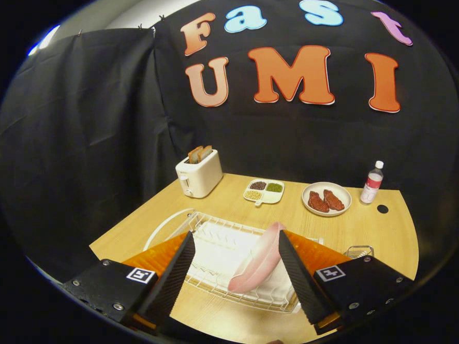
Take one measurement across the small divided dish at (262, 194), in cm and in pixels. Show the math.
Actual size ≈ 15.9 cm
Edges: (244, 191), (282, 195)
Size in the image = √((282 - 244)² + (195 - 191)²) = 38 px
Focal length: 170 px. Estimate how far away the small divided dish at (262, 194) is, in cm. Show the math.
Distance = focal length × actual size / size in the image = 170 × 15.9 / 38 = 71.1 cm
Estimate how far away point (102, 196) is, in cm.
80.2
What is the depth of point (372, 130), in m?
0.522
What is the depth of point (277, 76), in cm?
63.1
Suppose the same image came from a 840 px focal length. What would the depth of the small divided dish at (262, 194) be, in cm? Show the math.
Distance = focal length × actual size / size in the image = 840 × 15.9 / 38 = 351.5 cm
